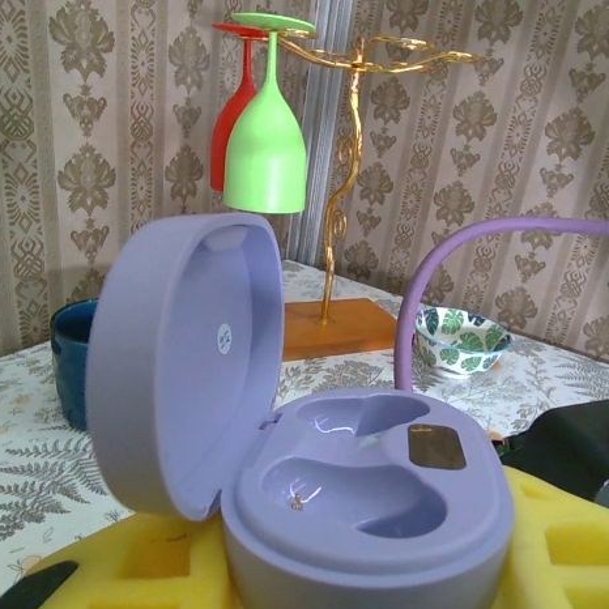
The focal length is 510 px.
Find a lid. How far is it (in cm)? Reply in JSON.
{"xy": [184, 349], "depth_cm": 7.3}
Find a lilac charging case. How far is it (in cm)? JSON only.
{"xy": [365, 499], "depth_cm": 7.1}
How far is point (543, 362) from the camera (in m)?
0.696
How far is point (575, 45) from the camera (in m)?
0.690
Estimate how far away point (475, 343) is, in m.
0.649
